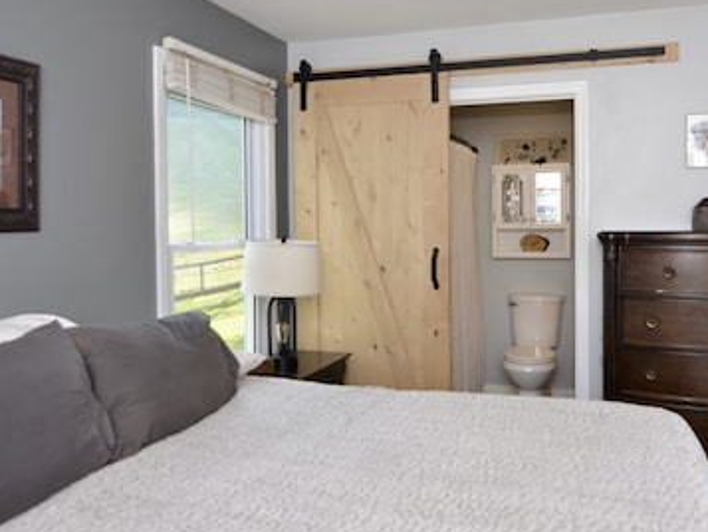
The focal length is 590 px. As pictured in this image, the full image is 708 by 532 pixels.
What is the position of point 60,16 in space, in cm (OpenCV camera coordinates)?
(-98, -86, 216)

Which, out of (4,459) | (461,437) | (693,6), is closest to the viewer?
(4,459)

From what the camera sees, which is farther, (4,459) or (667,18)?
(667,18)

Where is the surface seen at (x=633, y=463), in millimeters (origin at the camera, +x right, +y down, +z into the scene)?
(671, 471, 1362)

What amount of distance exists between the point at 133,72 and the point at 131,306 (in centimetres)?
92

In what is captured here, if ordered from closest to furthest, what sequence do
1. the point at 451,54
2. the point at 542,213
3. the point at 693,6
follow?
the point at 693,6 < the point at 451,54 < the point at 542,213

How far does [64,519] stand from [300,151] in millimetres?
2547

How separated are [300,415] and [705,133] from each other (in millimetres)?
2353

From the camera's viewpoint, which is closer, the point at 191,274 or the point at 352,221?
the point at 191,274

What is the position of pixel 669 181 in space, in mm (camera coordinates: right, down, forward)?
(1600, -426, 2789)

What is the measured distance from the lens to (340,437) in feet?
5.43

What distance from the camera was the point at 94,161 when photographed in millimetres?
2309

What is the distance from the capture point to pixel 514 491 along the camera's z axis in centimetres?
126

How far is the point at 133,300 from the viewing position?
8.18 ft

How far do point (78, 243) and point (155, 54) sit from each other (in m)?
0.84

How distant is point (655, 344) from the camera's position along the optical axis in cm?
250

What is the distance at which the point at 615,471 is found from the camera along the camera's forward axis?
52.2 inches

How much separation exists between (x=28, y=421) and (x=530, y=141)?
3.72m

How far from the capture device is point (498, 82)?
311 cm

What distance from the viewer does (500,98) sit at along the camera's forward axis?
10.3ft

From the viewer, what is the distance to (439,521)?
3.78 feet

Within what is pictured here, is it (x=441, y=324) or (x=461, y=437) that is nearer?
(x=461, y=437)

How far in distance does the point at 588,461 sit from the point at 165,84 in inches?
84.8
